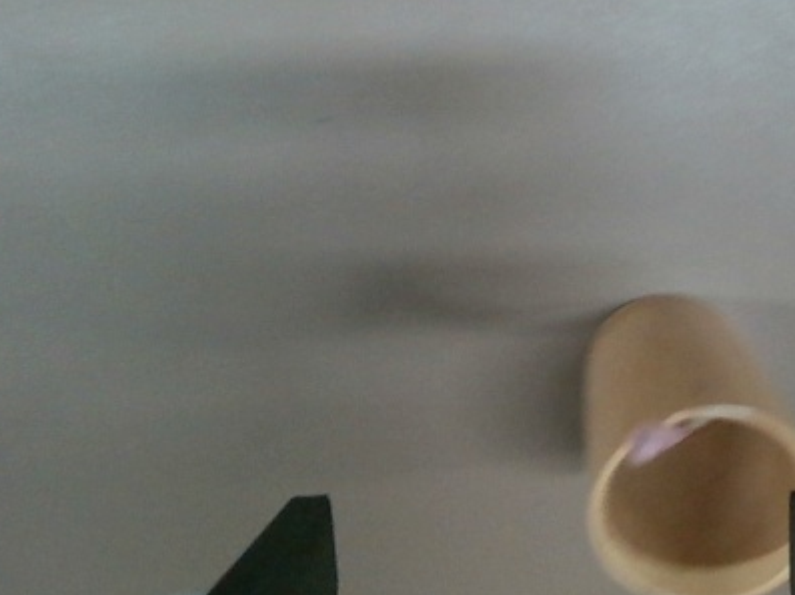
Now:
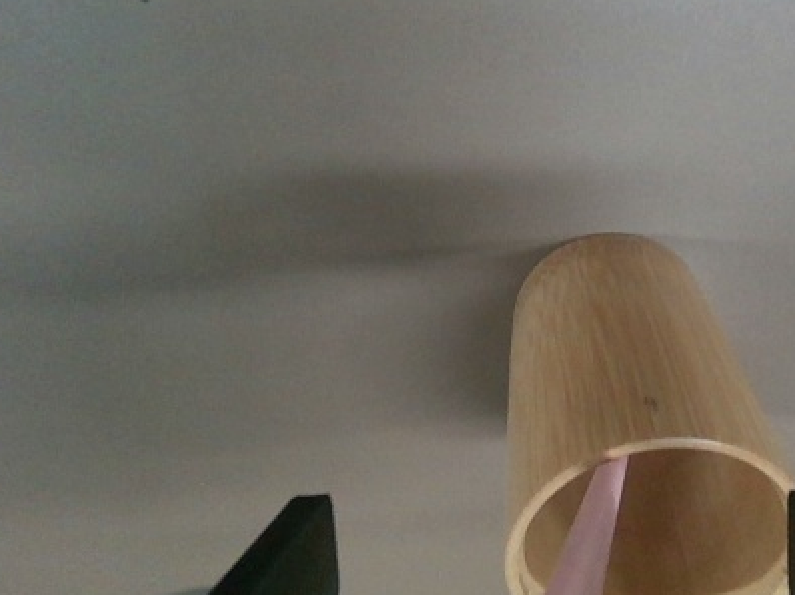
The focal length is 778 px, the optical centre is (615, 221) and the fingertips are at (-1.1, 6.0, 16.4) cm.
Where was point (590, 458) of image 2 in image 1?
[650, 427]
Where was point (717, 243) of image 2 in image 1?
[752, 301]
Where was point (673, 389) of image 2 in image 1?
[713, 386]
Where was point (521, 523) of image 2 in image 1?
[600, 483]
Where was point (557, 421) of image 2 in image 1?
[624, 413]
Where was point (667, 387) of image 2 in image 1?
[708, 385]
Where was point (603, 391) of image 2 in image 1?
[659, 388]
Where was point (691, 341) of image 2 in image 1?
[728, 359]
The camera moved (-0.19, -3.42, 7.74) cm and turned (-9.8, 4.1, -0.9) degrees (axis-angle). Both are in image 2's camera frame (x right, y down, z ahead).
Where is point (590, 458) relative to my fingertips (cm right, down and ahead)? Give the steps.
In image 1: (650, 427)
Lens distortion: small
Corrected for the turn = (650, 427) rotated by (9.8, -4.1, 0.9) degrees = (592, 289)
Shift in y = 289 - 458 = -169 px
Pixels from centre = 289 - 221 = 68 px
Depth = (focal length · move down - pixels from centre · move ahead) / shift = (778 · (-3.42) - 68 · 7.74) / (-169) = (-2660.76 - 526.32) / (-169) = -3187.08 / (-169) = 18.9 cm
Right of the camera = (x - centre x) · depth / focal length = (590 - 615) · 18.9 / 778 = -0.6 cm
Down from the camera = (y - centre y) · depth / focal length = (458 - 221) · 18.9 / 778 = 5.8 cm
Offset = (right, down, depth) - fingertips = (-0.6, 5.8, 18.9) - (-1.1, 6.0, 16.4) = (0.5, -0.2, 2.5) cm
Between the fingers? no
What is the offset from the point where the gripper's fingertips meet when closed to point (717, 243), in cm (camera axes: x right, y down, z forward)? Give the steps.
In image 1: (752, 301)
Lens distortion: small
Corrected for the turn = (752, 301) rotated by (9.8, -4.1, 0.9) degrees = (695, 169)
Shift in y = 169 - 243 = -74 px
Pixels from centre = 169 - 221 = -52 px
Depth = (focal length · move down - pixels from centre · move ahead) / shift = (778 · (-3.42) - (-52) · 7.74) / (-74) = (-2660.76 - (-402.48)) / (-74) = -2258.28 / (-74) = 30.5 cm
Right of the camera = (x - centre x) · depth / focal length = (717 - 615) · 30.5 / 778 = 4.0 cm
Down from the camera = (y - centre y) · depth / focal length = (243 - 221) · 30.5 / 778 = 0.9 cm
Offset = (right, down, depth) - fingertips = (4.0, 0.9, 30.5) - (-1.1, 6.0, 16.4) = (5.1, -5.1, 14.1) cm
Between the fingers? no
